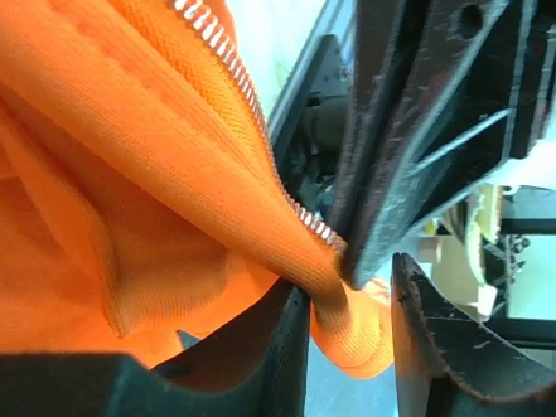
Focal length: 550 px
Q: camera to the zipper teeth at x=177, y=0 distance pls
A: 105 millimeters
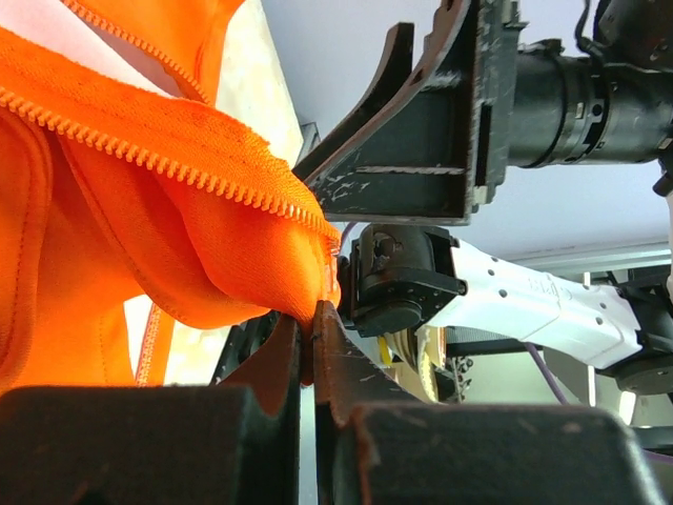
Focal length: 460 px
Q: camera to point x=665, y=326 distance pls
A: 418 millimeters
